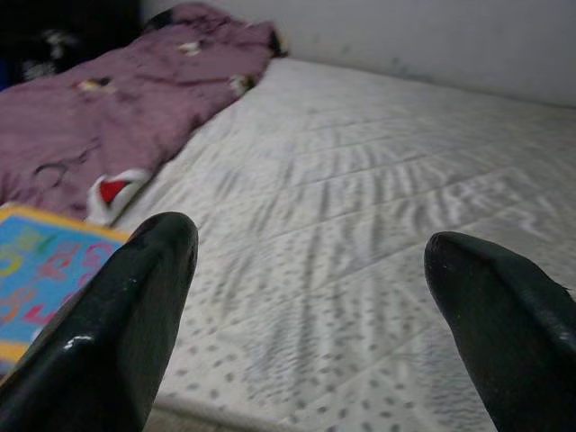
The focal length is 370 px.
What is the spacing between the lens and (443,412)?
296 millimetres

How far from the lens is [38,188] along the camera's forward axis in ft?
1.459

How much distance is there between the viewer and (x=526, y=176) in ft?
2.403

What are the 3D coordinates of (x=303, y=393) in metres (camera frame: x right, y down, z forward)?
(0.012, 0.144, 0.296)

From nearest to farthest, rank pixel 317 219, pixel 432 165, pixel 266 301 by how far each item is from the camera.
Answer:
1. pixel 266 301
2. pixel 317 219
3. pixel 432 165

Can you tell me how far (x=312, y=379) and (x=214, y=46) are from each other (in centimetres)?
111.3

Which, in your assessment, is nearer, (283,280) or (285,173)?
(283,280)

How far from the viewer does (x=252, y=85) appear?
98.7 centimetres

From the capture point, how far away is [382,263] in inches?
17.51

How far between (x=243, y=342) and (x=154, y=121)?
470mm

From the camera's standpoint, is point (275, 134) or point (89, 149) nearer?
point (89, 149)

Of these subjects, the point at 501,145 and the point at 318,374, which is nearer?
the point at 318,374

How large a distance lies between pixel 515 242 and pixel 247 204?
1.275ft

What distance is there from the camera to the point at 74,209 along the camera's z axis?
429 mm

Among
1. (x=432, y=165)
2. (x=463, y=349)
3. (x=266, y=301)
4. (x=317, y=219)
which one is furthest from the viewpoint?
(x=432, y=165)

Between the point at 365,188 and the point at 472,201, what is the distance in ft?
0.611

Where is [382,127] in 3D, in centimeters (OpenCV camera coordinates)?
(21.9, -21.0, 85.7)

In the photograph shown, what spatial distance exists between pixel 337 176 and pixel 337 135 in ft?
0.626

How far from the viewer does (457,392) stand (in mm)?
312

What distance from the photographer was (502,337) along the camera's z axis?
69 mm

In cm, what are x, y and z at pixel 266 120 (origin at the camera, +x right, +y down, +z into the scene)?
(-5.0, -21.1, 80.0)

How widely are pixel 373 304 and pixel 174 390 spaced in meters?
0.210

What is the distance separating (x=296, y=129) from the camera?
77.9 centimetres
